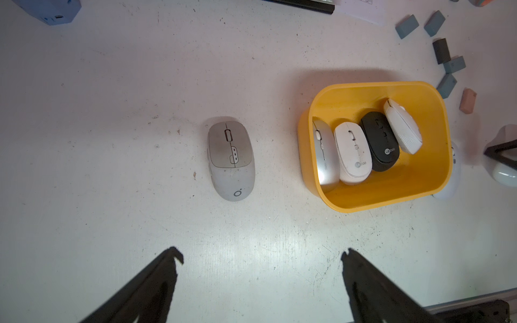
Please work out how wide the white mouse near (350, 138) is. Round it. About 0.05 m.
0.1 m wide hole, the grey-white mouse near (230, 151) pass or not Yes.
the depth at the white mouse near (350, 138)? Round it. About 0.30 m.
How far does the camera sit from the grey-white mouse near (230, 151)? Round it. About 0.24 m.
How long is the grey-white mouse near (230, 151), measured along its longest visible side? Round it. About 0.11 m.
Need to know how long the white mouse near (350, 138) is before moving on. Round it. About 0.10 m.
